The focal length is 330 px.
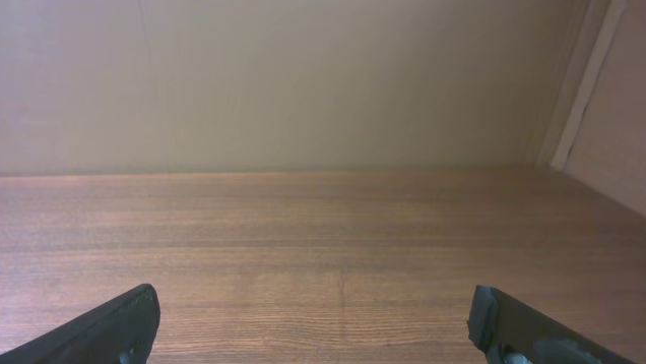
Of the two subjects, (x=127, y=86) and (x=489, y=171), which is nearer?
(x=127, y=86)

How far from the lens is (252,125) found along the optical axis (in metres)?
0.600

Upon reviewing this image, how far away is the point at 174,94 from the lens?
0.565 metres

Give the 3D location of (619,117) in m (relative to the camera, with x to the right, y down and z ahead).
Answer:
(0.494, -0.108, 0.549)

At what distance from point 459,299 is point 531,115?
0.462 m

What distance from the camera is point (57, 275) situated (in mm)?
364

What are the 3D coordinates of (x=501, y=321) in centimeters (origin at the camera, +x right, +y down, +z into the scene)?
(4.5, 3.5, 8.3)

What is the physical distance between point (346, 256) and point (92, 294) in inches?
10.97

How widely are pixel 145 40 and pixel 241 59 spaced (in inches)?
6.03

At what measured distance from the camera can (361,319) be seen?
319 mm

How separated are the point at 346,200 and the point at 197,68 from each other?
1.096 ft

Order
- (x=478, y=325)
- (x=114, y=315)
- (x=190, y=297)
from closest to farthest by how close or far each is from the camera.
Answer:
(x=114, y=315), (x=478, y=325), (x=190, y=297)

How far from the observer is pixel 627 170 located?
0.537 m

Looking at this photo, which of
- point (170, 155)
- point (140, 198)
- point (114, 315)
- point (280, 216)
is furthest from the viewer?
point (170, 155)

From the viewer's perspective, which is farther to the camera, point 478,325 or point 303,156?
point 303,156

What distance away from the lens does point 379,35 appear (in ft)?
1.804

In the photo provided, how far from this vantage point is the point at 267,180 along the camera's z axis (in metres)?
0.592

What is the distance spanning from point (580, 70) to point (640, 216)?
0.274m

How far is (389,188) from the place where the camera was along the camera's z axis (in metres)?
0.571

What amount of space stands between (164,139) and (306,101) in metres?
0.270

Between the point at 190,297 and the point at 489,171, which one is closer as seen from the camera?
the point at 190,297

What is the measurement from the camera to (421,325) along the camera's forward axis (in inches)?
12.33

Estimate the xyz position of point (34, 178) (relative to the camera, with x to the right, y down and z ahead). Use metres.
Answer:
(-0.523, -0.006, 0.585)
